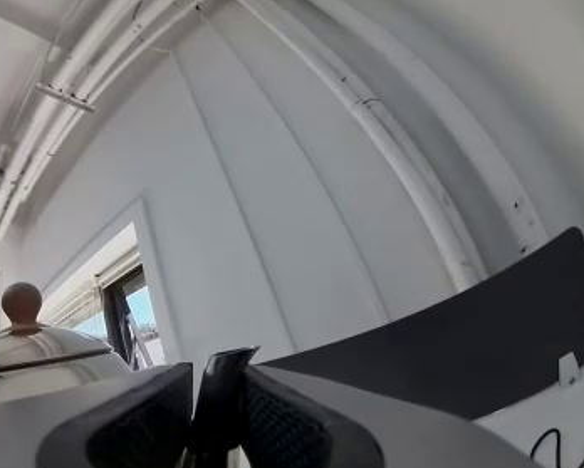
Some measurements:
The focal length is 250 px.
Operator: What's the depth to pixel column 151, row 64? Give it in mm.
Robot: 1267 mm.
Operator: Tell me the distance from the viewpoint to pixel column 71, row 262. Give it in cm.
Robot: It's roughly 126 cm from the lens.
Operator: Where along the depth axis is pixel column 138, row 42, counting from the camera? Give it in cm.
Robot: Close to 111 cm.
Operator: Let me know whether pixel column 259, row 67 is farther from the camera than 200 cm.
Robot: No.
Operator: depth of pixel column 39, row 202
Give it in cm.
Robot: Around 162 cm.
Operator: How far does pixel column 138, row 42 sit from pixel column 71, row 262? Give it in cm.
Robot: Estimated: 150 cm.
